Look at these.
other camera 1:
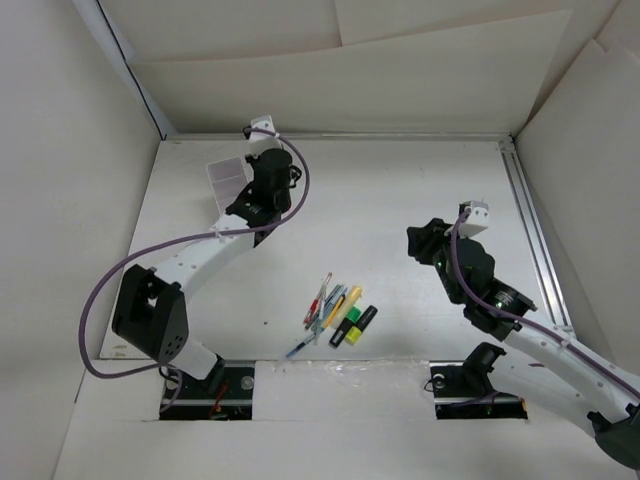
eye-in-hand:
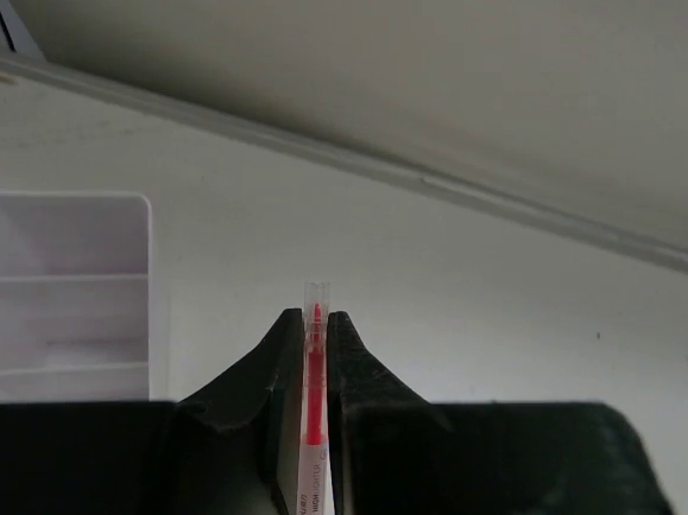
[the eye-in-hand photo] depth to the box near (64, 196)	11 in
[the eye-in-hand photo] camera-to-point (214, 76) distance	21 in
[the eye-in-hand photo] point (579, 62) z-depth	16 in
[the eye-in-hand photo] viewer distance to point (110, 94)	20 in
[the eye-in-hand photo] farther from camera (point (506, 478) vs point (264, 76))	Point (264, 76)
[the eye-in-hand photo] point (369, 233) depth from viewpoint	19 in
